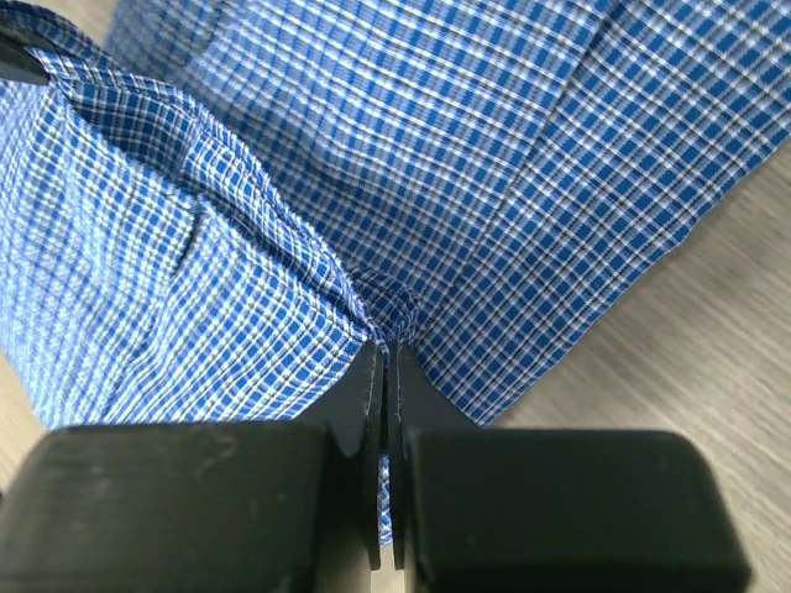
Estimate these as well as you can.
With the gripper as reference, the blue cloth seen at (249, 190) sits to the left.
